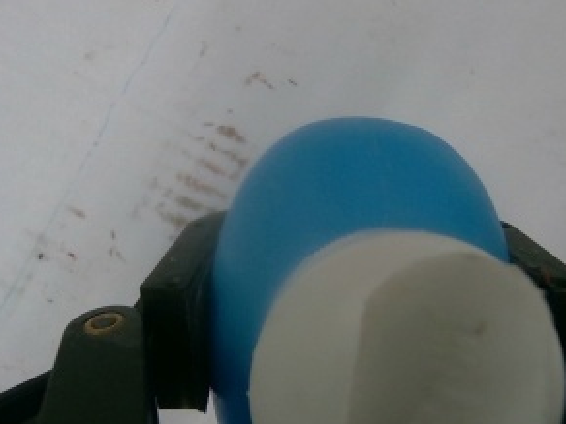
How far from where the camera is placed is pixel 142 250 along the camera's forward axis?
0.238 meters

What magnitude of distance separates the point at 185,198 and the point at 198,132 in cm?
3.7

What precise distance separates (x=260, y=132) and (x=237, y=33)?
0.055 m

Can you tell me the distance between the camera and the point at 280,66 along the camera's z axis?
0.759 ft

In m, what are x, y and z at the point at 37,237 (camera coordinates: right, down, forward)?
(-0.135, 0.014, 0.239)

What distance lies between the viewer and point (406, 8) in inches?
8.99

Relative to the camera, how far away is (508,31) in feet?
0.745

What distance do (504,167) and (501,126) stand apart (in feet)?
0.075

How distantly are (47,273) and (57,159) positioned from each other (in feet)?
0.209

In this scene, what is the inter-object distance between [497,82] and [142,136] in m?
0.199

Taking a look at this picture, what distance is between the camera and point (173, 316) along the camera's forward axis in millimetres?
63

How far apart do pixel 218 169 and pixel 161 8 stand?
0.093 meters

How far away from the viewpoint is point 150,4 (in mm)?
232

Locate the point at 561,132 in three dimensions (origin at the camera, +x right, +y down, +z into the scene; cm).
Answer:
(15.7, -4.5, 22.8)

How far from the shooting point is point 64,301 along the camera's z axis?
0.240m

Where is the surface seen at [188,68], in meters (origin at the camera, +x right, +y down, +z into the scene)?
(-0.051, -0.078, 0.233)

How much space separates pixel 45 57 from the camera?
0.771ft

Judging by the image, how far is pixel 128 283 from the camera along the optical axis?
239 mm
